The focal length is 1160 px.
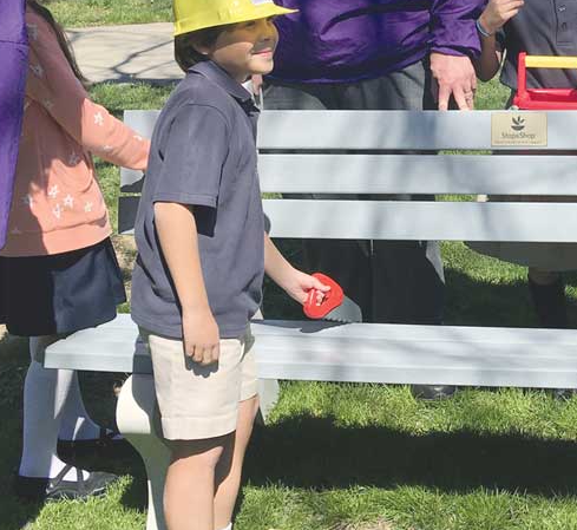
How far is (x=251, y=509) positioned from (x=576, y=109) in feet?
5.04

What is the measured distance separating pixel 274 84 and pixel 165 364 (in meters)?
1.40

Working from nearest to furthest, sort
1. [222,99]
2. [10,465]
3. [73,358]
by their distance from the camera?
1. [222,99]
2. [73,358]
3. [10,465]

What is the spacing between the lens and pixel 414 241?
12.6 feet

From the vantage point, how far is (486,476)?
140 inches

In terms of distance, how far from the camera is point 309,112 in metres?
3.52

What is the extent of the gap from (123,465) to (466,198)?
2597 millimetres

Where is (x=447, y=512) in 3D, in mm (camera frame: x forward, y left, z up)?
(3375, -463, -717)

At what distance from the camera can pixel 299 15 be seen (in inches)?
144

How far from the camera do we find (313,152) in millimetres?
3892

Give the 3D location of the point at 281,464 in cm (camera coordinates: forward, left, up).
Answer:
(370, 2, -62)

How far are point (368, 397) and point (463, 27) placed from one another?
51.9 inches

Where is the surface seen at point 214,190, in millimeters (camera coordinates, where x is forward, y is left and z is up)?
(2570, 162, 164)

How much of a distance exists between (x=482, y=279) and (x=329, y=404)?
4.25 feet

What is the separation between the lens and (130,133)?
125 inches

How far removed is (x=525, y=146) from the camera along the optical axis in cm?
333

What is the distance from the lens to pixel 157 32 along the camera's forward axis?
10.6m

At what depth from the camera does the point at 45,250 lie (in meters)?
3.21

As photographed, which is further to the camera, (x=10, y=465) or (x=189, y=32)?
(x=10, y=465)

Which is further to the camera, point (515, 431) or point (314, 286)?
point (515, 431)

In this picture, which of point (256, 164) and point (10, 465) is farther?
point (10, 465)

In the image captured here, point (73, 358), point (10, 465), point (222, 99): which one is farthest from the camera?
point (10, 465)

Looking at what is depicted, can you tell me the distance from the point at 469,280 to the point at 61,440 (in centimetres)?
197
